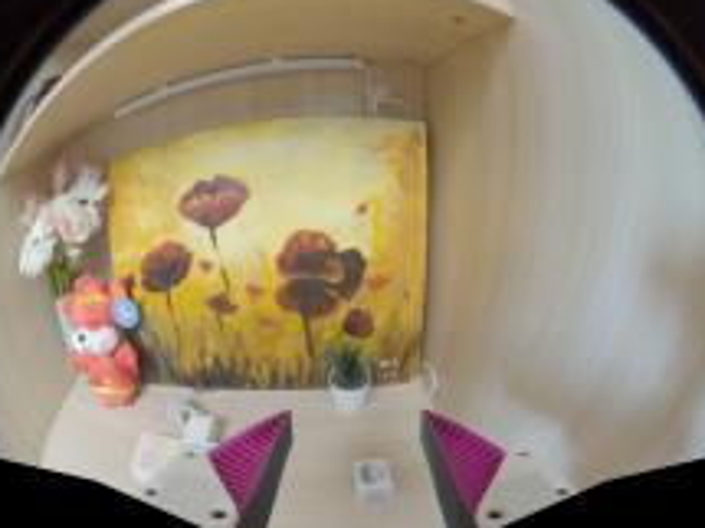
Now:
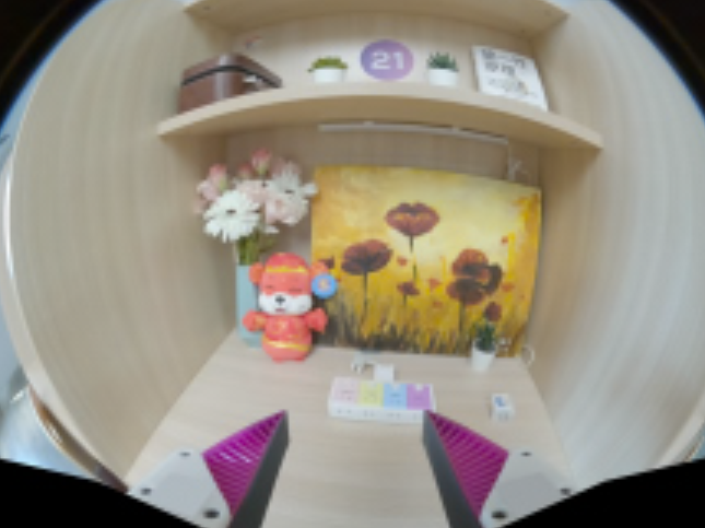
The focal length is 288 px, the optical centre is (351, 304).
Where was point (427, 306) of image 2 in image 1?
[253, 326]
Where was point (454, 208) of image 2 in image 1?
[272, 172]
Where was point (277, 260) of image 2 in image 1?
[79, 288]
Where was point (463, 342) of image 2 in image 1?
[320, 372]
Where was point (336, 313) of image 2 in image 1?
[150, 345]
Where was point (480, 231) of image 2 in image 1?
[317, 201]
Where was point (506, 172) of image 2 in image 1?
[366, 107]
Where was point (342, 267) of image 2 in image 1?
[143, 285]
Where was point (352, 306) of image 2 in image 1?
[164, 335]
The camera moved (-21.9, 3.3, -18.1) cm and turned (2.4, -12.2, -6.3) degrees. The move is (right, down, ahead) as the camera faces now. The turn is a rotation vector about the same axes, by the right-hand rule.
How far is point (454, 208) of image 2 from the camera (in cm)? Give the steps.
In image 1: (272, 172)
Lens distortion: too large to triangulate
Depth ≈ 53.2 cm
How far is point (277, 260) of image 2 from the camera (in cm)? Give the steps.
In image 1: (79, 288)
Lens distortion: too large to triangulate
Depth ≈ 57.2 cm
